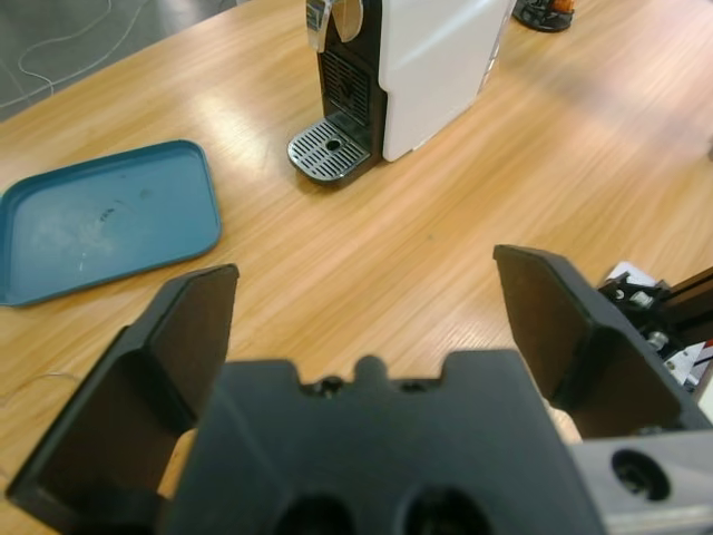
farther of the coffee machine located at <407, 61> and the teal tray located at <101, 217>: teal tray
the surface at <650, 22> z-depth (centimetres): 57.7
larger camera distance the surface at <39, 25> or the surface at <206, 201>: surface at <39, 25>
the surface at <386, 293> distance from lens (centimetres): 35.0
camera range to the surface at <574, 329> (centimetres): 7.7
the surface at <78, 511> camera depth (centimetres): 5.4
